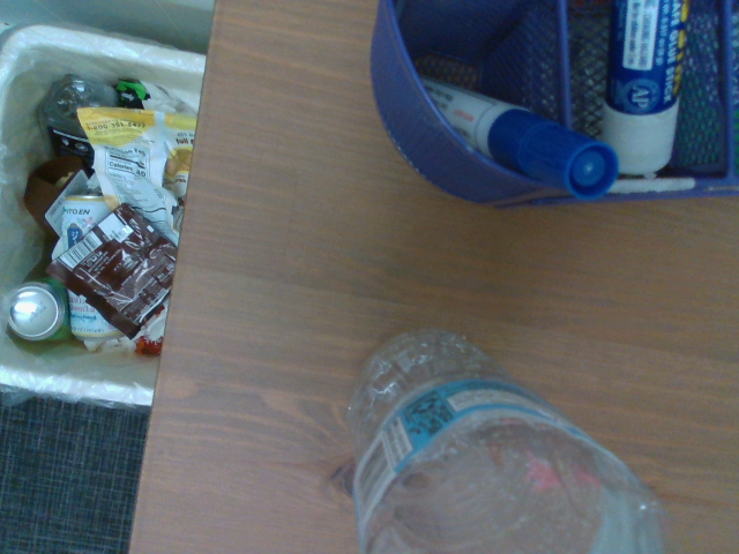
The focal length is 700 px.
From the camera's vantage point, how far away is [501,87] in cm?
24.0

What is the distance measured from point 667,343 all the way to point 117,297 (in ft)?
1.731

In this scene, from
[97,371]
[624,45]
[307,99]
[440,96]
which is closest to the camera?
[624,45]

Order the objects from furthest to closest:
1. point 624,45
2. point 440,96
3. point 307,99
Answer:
point 307,99
point 440,96
point 624,45

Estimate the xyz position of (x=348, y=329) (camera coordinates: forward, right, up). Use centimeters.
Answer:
(28.6, -0.9, -2.4)

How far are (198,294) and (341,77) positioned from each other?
0.339 feet

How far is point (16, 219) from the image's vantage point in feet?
2.152

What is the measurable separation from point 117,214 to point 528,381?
48.4 cm

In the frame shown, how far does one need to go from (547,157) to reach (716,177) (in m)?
0.055

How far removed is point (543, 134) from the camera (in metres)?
0.168

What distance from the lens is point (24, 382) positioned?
24.61 inches

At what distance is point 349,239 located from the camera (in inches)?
11.13

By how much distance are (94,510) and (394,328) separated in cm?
88.4

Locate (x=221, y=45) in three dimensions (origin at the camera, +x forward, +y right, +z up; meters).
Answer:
(0.274, -0.058, 0.088)

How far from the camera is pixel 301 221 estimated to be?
281 mm

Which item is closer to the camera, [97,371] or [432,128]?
[432,128]

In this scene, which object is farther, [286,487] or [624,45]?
[286,487]

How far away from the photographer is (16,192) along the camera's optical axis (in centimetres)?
64.9

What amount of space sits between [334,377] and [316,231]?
0.199 ft

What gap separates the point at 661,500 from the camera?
300 millimetres

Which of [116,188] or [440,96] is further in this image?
[116,188]

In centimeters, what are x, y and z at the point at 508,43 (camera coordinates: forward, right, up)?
(22.9, 4.5, 7.4)

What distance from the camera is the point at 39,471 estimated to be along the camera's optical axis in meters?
0.999
